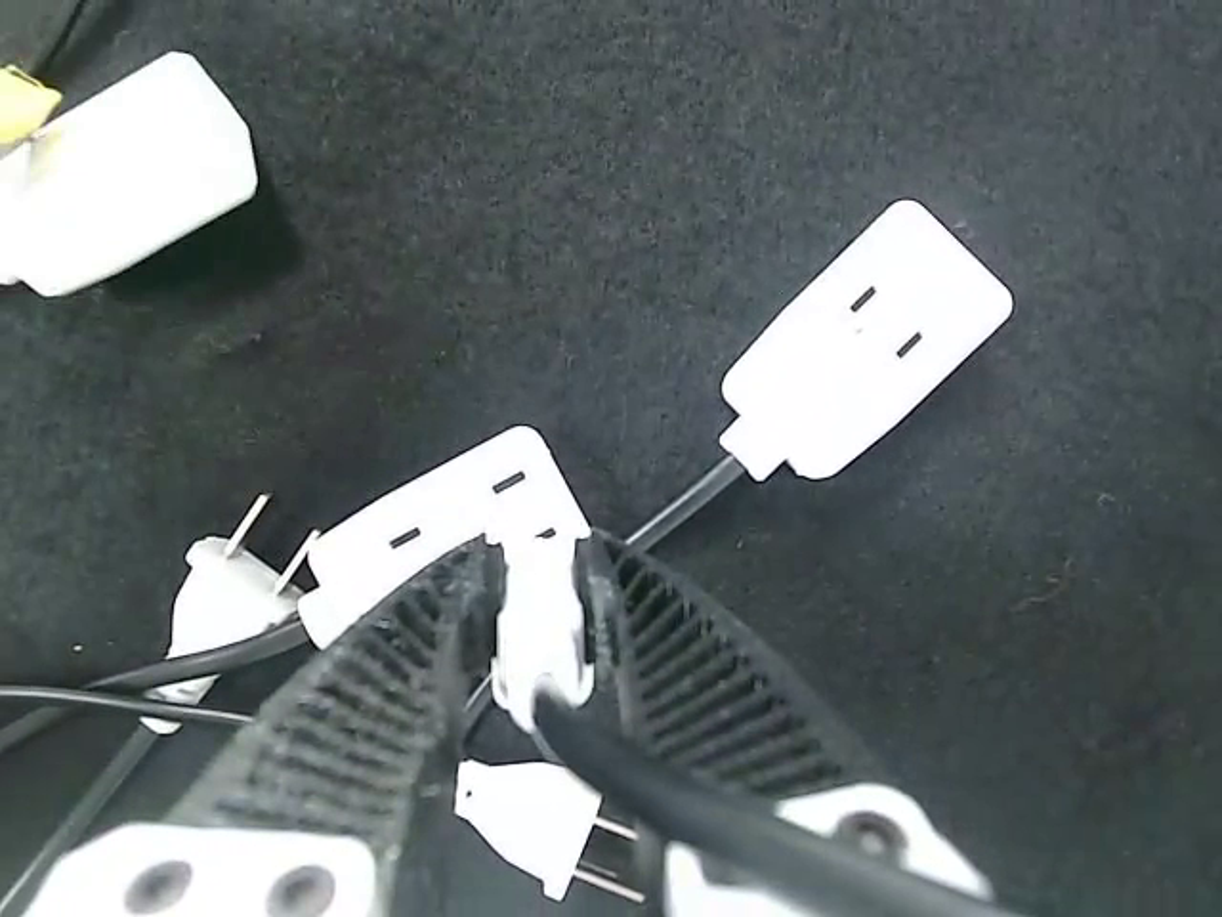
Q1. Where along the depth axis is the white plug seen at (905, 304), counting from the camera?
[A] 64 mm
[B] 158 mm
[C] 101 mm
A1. [B] 158 mm

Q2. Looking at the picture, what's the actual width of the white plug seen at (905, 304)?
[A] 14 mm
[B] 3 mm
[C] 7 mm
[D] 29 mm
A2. [D] 29 mm

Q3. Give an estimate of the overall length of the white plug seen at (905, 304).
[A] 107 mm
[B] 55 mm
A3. [B] 55 mm

